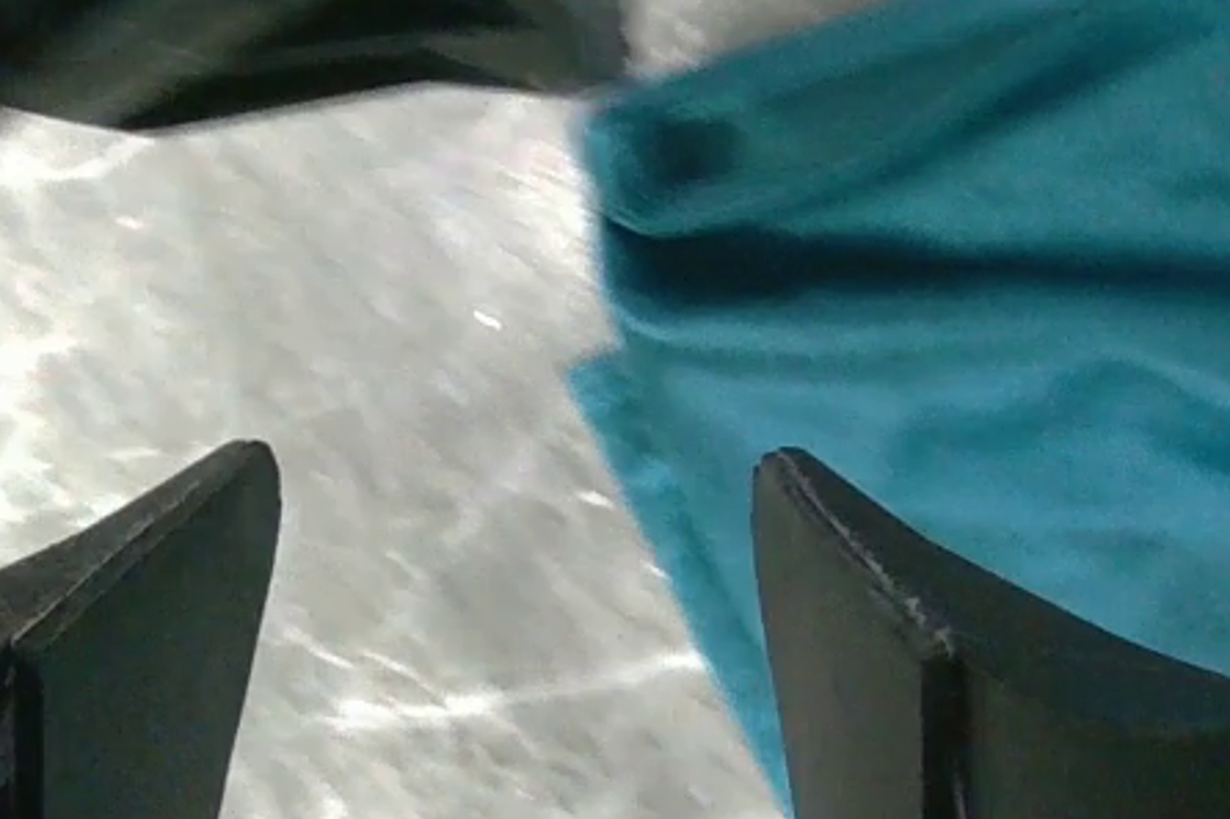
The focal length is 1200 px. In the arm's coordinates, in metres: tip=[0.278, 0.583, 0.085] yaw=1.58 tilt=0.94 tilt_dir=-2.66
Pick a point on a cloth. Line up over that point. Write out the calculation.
Cloth: pixel (1178, 241)
Where the gripper would land: (707, 415)
Error right in the picture ~ 0.067 m
Error up in the picture ~ 0.028 m
Picture right, in the arm's axes = (cos(yaw), sin(yaw)) = (cos(1.58), sin(1.58)) = (-0.009, 1.000)
Picture up, in the arm's axes = (-sin(yaw), cos(yaw)) = (-1.000, -0.009)
Move = error right * picture right + error up * picture up = 0.067 * (-0.009, 1.000) + 0.028 * (-1.000, -0.009) = (-0.029, 0.067) m
Target = tip + move = (0.278, 0.583) + (-0.029, 0.067) = (0.249, 0.650) m
Length of the move = sqrt((-0.029)**2 + 0.067**2) = 0.073 m
Lined up to begin with (within 0.02 m)? 0.073 >= 0.02, so no
